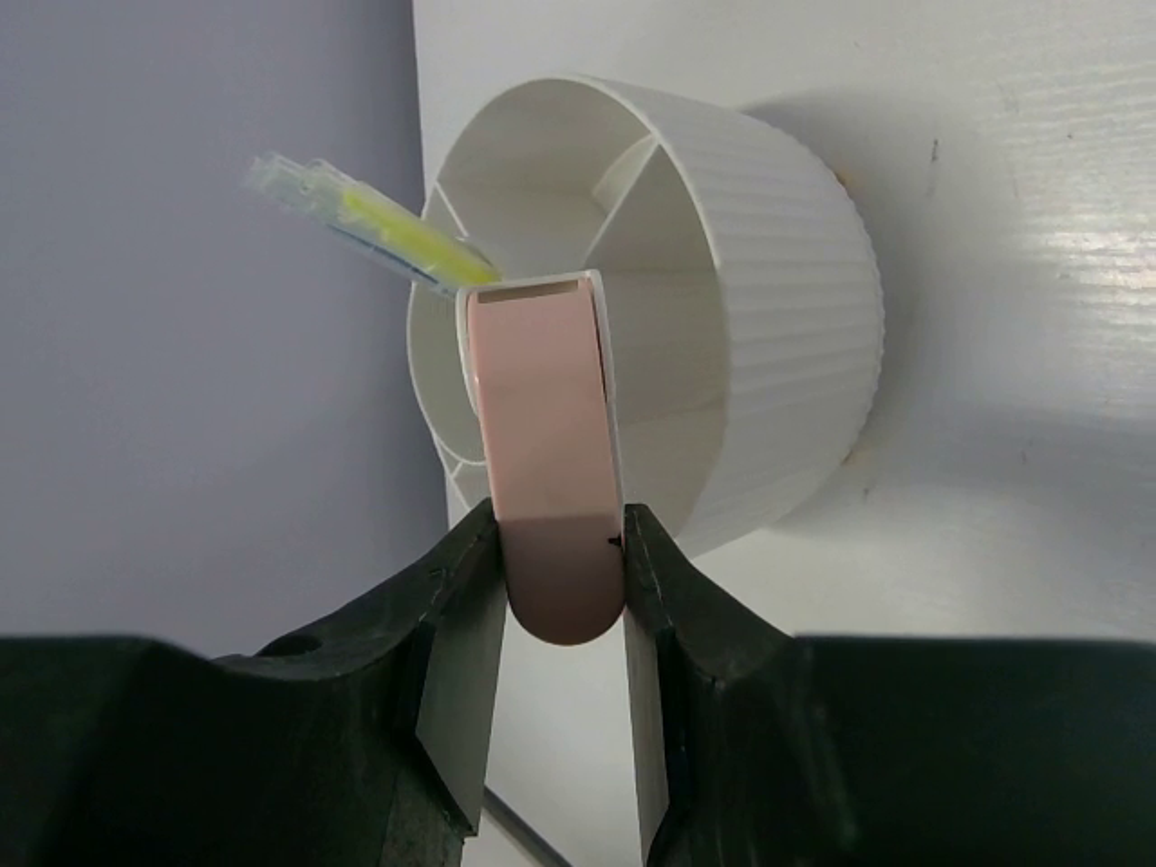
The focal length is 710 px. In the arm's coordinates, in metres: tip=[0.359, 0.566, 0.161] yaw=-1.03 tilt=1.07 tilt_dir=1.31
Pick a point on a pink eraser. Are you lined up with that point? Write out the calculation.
Pink eraser: pixel (542, 434)
Where the gripper would land, going straight down: (755, 475)
Gap right in the picture ≈ 0.017 m (measured in the arm's xy plane; from this camera angle, the point appears left of the landing spot)
Gap up in the picture ≈ 0.022 m
Picture right, in the arm's axes = (cos(yaw), sin(yaw)) = (cos(-1.03), sin(-1.03)) = (0.515, -0.857)
Picture up, in the arm's axes = (-sin(yaw), cos(yaw)) = (0.857, 0.515)
Move = gap right × picture right + gap up × picture up = 0.017 × (0.515, -0.857) + 0.022 × (0.857, 0.515) = (0.028, -0.003) m
Target = tip + move = (0.359, 0.566) + (0.028, -0.003) = (0.387, 0.563) m
Length of the move = √(0.028² + (-0.003)²) = 0.028 m
Lined up (within 0.02 m)? 0.028 ≥ 0.02, so no
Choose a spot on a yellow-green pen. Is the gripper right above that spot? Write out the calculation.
Yellow-green pen: pixel (371, 214)
Where the gripper would land, going straight down: (755, 475)
Gap right in the picture ≈ -0.037 m
Gap up in the picture ≈ 0.063 m
Picture right, in the arm's axes = (cos(yaw), sin(yaw)) = (cos(-1.03), sin(-1.03)) = (0.515, -0.857)
Picture up, in the arm's axes = (-sin(yaw), cos(yaw)) = (0.857, 0.515)
Move = gap right × picture right + gap up × picture up = -0.037 × (0.515, -0.857) + 0.063 × (0.857, 0.515) = (0.035, 0.064) m
Target = tip + move = (0.359, 0.566) + (0.035, 0.064) = (0.394, 0.630) m
Length of the move = √(0.035² + 0.064²) = 0.073 m
Lined up (within 0.02 m)? 0.073 ≥ 0.02, so no
